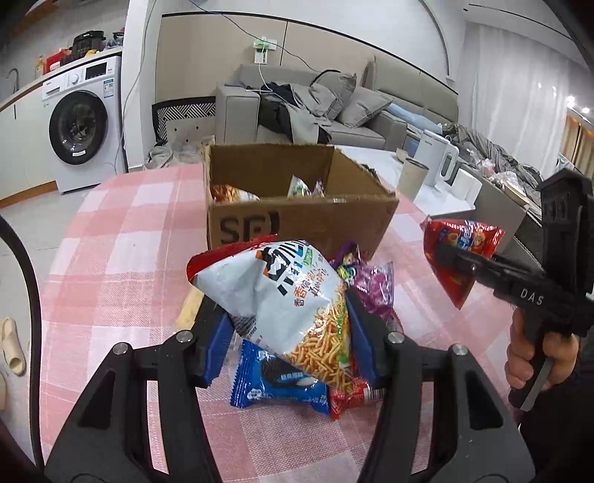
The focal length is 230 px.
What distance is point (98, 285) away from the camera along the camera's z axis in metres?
0.25

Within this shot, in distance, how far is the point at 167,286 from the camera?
281mm

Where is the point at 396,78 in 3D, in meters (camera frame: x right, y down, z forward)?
(1.455, -2.111, 2.394)

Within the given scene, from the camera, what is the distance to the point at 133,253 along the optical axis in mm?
311

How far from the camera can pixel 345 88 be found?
1.87 meters

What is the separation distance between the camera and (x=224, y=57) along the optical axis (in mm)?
1812

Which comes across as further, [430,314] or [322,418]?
[430,314]

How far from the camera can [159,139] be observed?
2102 mm

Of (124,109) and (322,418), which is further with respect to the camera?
(124,109)

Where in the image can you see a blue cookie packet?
(275, 383)

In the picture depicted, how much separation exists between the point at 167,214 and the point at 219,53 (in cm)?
233.3

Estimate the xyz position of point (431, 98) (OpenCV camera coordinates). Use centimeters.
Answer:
(230.0, -217.8, 274.6)

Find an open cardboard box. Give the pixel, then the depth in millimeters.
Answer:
(301,223), 285 millimeters

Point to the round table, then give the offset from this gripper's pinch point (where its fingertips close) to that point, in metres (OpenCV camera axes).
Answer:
[123,238], offset (-0.305, -0.022, 0.202)

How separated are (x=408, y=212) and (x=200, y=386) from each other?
628 mm

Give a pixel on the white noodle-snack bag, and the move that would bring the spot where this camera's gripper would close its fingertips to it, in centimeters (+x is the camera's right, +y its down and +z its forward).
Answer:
(293,297), offset (0.1, -0.6, -3.5)

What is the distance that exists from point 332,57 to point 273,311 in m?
2.98

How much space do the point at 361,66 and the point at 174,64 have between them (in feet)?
7.37

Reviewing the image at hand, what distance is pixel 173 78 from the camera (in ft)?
5.79

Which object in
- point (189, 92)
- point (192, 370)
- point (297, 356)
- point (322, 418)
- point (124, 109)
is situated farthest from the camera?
point (189, 92)

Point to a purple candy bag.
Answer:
(371, 286)

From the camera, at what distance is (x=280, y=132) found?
166.1cm
